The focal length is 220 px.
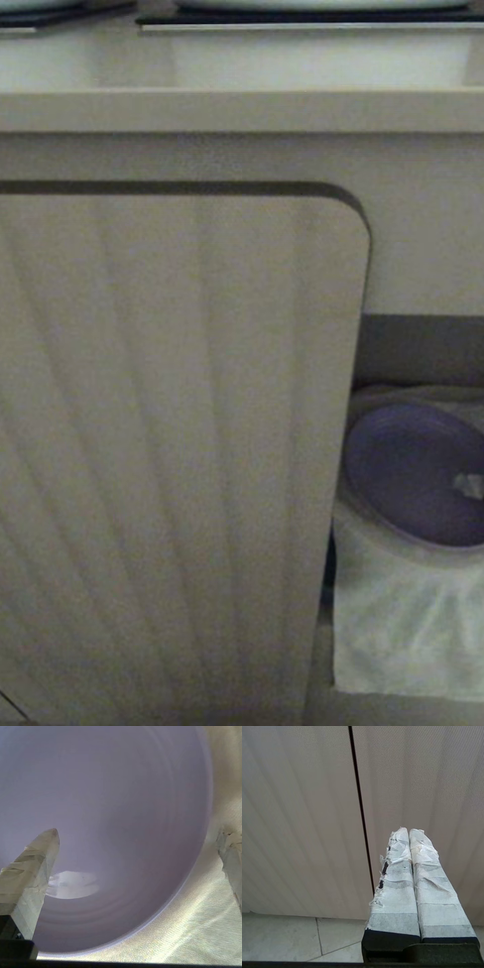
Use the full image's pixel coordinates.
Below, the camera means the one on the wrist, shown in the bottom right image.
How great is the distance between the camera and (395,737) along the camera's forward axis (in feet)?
0.81

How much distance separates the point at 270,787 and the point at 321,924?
0.55 m

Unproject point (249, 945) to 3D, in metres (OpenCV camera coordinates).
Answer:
(-0.362, 0.316, 0.742)

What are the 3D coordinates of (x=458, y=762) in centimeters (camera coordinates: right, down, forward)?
(11.8, -10.4, 25.4)

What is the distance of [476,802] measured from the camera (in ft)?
0.96

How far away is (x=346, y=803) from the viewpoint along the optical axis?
33.4 cm

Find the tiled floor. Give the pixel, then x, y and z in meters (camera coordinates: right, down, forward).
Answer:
(259, 937), at (-0.337, 0.299, 0.755)

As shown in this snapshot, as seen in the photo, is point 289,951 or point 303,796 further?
point 289,951

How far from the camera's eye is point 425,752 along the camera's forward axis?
0.827 feet

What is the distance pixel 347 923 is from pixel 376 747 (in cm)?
62.2

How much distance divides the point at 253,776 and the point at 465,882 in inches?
17.24

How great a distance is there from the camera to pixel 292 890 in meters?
0.59

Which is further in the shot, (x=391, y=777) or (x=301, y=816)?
(x=301, y=816)

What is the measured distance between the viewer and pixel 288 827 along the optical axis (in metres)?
0.40

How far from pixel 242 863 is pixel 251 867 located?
18mm

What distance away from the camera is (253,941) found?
0.75m

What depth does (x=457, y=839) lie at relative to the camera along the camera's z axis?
14.01 inches

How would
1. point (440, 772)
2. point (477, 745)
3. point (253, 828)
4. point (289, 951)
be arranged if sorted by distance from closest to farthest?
point (477, 745) < point (440, 772) < point (253, 828) < point (289, 951)
